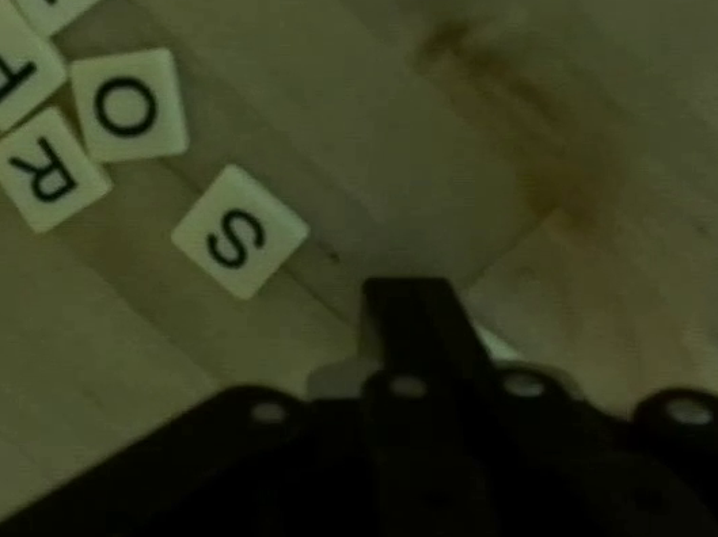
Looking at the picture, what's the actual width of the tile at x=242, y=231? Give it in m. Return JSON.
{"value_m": 0.019}
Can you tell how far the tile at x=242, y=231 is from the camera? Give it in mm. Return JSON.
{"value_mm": 178}
